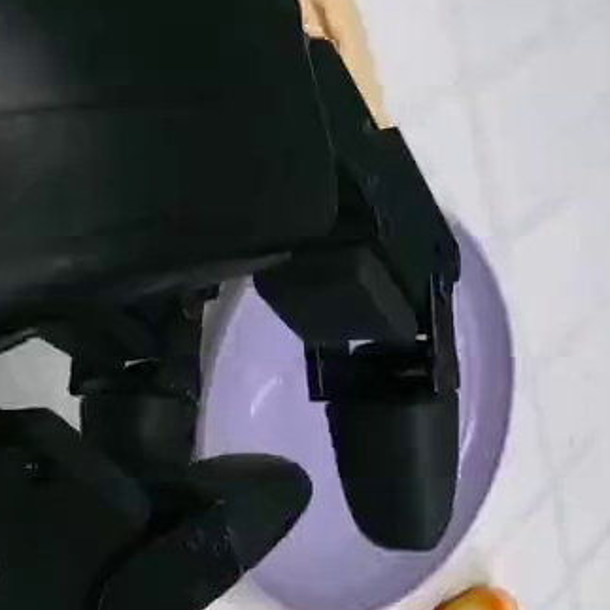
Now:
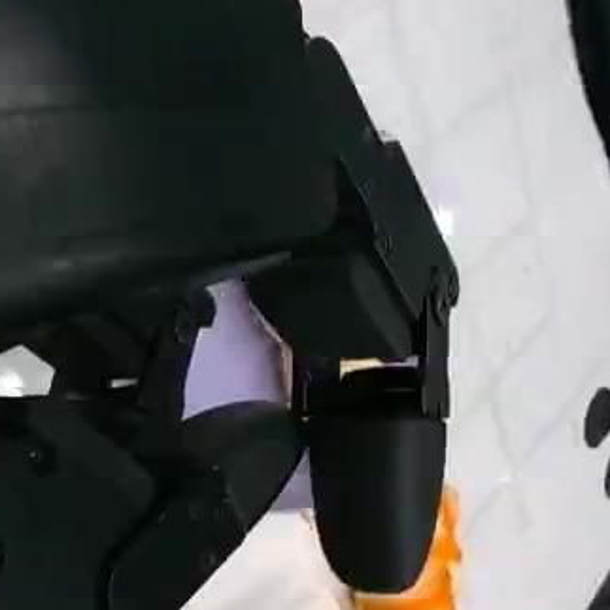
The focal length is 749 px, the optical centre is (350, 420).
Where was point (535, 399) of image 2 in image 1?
[597, 501]
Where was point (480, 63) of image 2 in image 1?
[558, 159]
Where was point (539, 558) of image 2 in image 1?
out of view
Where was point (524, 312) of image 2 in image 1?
[589, 411]
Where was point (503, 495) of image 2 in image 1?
[560, 602]
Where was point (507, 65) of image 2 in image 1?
[584, 162]
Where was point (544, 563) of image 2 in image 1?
out of view
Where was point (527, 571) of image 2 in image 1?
out of view
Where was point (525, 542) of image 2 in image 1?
out of view
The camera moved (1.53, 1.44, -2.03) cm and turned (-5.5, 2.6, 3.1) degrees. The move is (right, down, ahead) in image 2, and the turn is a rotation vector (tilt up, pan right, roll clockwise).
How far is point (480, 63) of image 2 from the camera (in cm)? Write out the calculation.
In image 1: (558, 159)
Lens distortion: small
Corrected for the turn = (558, 159) rotated by (5.5, -2.6, -3.1) degrees = (513, 68)
Shift in x = 513 - 480 = 33 px
Pixels from centre = 513 - 350 = 163 px
Depth = (focal length * move right - pixels from centre * move ahead) / shift = (749 * 1.53 - 163 * (-2.03)) / 33 = (1145.97 - (-330.89)) / 33 = 1476.86 / 33 = 44.8 cm
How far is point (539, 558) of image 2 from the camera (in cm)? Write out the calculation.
In image 1: out of view, so can't triangulate
Estimated depth ~ 64.9 cm
